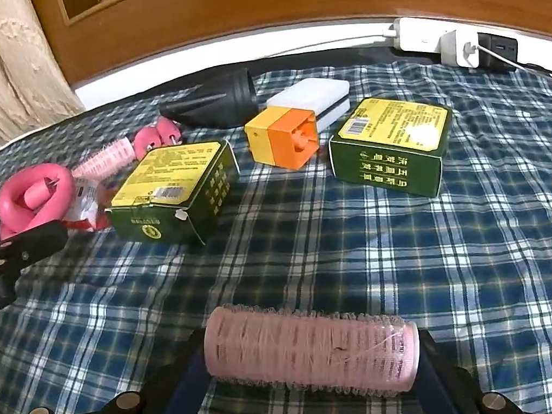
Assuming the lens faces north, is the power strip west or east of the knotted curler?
east

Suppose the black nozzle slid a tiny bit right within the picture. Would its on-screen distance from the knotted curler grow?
yes

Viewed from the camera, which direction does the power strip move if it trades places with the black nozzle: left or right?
left

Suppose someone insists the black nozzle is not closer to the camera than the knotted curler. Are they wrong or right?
right

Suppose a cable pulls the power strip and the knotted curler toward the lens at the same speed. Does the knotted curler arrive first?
yes

